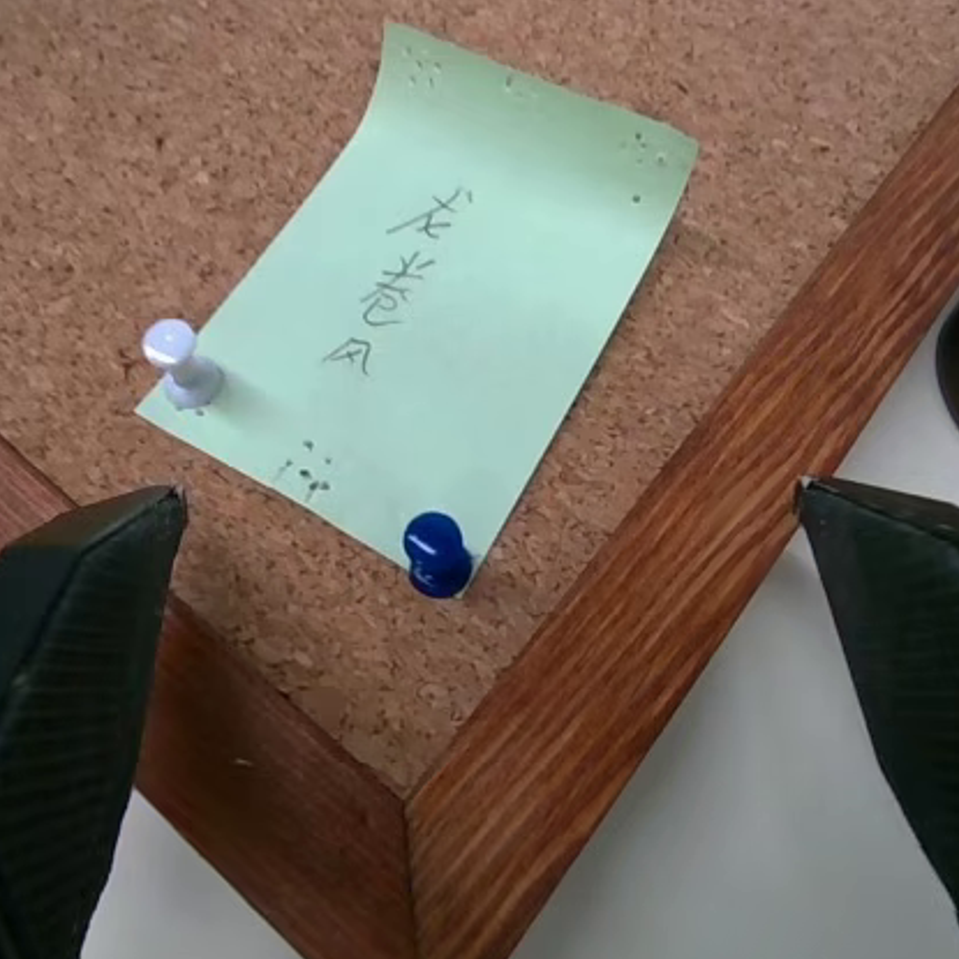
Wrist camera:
How wide is the green note near (410, 338) where the fingers would close on it?
Answer:
Around 1.9in
Say the depth of the blue pushpin near (442, 567).
Answer:
Around 4.2in
From the camera, how far is the green note near (410, 338)?
Answer:
Around 5.0in
